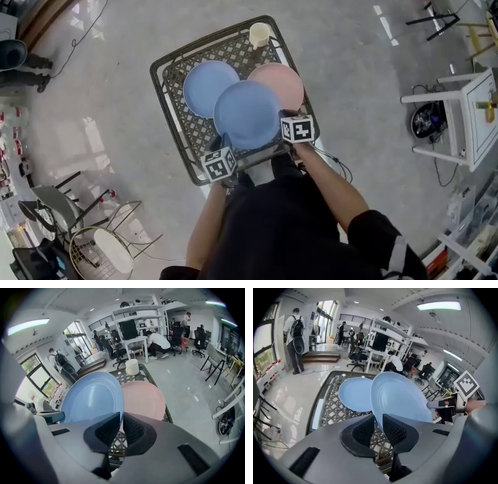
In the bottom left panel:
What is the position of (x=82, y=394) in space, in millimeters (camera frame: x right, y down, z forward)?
(-125, 28, 158)

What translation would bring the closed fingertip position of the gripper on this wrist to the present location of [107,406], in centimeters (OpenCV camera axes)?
(-3.0, -0.1, 2.8)

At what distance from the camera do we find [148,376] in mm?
358

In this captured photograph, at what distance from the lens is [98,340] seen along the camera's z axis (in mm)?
3178

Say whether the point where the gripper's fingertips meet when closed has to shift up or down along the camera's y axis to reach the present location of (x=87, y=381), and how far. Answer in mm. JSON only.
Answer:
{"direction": "up", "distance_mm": 63}

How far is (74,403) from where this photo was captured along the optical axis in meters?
0.149

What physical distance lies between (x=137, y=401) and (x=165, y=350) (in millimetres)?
1825

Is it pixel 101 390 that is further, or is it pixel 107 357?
pixel 107 357

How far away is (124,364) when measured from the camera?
193.7 cm

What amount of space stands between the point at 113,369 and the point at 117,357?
0.477 metres

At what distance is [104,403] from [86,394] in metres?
0.070

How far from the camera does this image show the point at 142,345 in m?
1.548

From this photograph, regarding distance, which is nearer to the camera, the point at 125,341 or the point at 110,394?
the point at 110,394

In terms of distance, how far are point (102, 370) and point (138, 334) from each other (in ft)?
5.668

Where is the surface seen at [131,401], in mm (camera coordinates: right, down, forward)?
(42, 79, 275)

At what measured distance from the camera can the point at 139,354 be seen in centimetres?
216.6

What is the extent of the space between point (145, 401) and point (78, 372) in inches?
145.65

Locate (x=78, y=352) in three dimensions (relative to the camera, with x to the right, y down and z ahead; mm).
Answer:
(-3134, -2347, 3214)

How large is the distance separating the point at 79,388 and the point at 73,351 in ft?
15.317

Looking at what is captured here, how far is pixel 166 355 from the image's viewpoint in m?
1.396

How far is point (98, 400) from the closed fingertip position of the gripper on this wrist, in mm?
70

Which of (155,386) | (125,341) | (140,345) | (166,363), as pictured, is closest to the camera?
(155,386)

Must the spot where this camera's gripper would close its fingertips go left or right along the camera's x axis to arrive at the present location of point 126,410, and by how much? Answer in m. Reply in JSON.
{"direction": "right", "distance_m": 0.027}

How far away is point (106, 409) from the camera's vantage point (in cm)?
13.2

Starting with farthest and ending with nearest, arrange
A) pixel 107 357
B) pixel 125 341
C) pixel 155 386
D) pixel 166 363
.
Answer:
pixel 107 357
pixel 166 363
pixel 125 341
pixel 155 386

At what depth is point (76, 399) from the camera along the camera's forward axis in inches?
6.03

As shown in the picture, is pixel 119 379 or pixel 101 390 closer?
pixel 101 390
